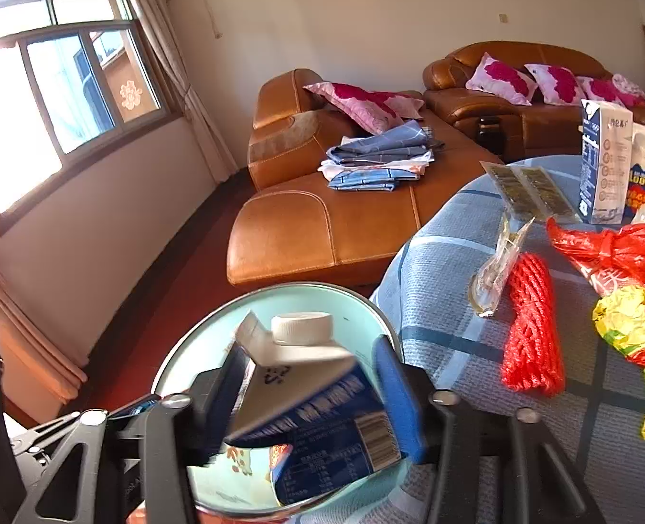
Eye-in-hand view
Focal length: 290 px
[request] Judging by depth only, is the spot at [126, 256] nearer to the viewer than the spot at [524, 229]? Answer yes or no.
[reply] No
[request] Which one is closer up, the spot at [122, 241] or the spot at [372, 31]? Answer in a sentence.
[reply] The nearer one is the spot at [122, 241].
[request] Taking depth into account, what's the distance between the spot at [524, 229] and the spot at [368, 29]? Tell me briefly.
[reply] roughly 255 cm
[request] Estimate the true distance between the spot at [138, 231] and the spot at [372, 31]. Tell me briefly.
[reply] Close to 236 cm.
[request] Which has the larger distance to the camera, the spot at [138, 231] or the spot at [368, 29]? Answer in a sentence.
[reply] The spot at [368, 29] is further away.
